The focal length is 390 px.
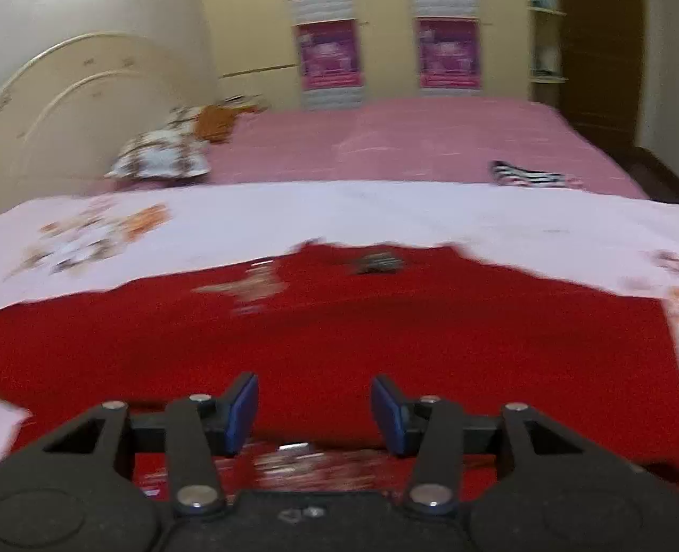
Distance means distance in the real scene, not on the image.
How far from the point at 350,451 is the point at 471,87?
245.7cm

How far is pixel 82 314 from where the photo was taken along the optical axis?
291 mm

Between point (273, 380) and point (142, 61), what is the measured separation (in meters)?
1.916

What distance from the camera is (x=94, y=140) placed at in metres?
1.301

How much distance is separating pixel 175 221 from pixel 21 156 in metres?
1.057

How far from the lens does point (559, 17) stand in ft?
6.579

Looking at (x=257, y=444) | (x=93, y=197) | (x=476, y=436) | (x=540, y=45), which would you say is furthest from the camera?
(x=540, y=45)

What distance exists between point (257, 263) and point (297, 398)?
16.2cm

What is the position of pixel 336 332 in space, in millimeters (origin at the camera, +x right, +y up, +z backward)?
(-2, -35, -246)

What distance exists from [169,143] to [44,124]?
0.494 m

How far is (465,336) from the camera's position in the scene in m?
0.232

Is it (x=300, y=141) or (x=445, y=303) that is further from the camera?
(x=300, y=141)

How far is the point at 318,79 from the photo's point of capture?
89.57 inches

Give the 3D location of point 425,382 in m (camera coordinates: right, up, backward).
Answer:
(0.047, -0.057, -0.208)

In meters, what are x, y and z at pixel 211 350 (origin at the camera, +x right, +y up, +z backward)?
(-0.081, -0.047, -0.241)

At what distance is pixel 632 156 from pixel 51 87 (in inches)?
143.61

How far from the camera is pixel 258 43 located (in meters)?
2.158

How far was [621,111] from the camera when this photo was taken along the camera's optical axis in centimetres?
227.6

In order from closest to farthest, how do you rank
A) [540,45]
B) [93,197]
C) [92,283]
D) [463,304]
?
[463,304] → [92,283] → [93,197] → [540,45]

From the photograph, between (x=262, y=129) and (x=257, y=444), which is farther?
(x=262, y=129)

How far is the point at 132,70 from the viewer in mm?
1463

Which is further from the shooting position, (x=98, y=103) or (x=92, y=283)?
(x=98, y=103)

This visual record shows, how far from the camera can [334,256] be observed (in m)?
0.336
